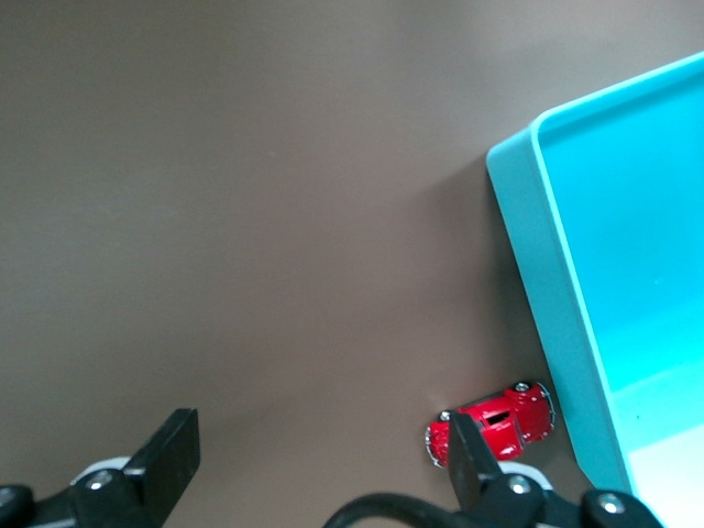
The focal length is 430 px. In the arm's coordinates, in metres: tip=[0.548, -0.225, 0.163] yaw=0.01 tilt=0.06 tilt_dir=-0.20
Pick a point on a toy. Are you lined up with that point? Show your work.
Toy: pixel (514, 417)
Spot straight below the gripper: (326, 340)
Gap right in the picture ≈ 0.119 m
Gap up in the picture ≈ -0.051 m
Picture right, in the arm's axes = (cos(yaw), sin(yaw)) = (cos(0.01), sin(0.01)) = (1.000, 0.010)
Picture up, in the arm's axes = (-sin(yaw), cos(yaw)) = (-0.010, 1.000)
Move = gap right × picture right + gap up × picture up = 0.119 × (1.000, 0.010) + (-0.051) × (-0.010, 1.000) = (0.120, -0.050) m
Target = tip + move = (0.548, -0.225) + (0.120, -0.050) = (0.668, -0.275) m
Distance to move = √(0.120² + (-0.050)²) = 0.130 m
Lined up (within 0.02 m)? 0.130 ≥ 0.02, so no
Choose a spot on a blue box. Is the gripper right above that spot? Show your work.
Blue box: pixel (600, 182)
Spot straight below the gripper: (326, 340)
Gap right in the picture ≈ 0.179 m
Gap up in the picture ≈ 0.098 m
Picture right, in the arm's axes = (cos(yaw), sin(yaw)) = (cos(0.01), sin(0.01)) = (1.000, 0.010)
Picture up, in the arm's axes = (-sin(yaw), cos(yaw)) = (-0.010, 1.000)
Move = gap right × picture right + gap up × picture up = 0.179 × (1.000, 0.010) + 0.098 × (-0.010, 1.000) = (0.178, 0.100) m
Target = tip + move = (0.548, -0.225) + (0.178, 0.100) = (0.726, -0.125) m
Distance to move = √(0.178² + 0.100²) = 0.204 m
Lined up (within 0.02 m)? 0.204 ≥ 0.02, so no
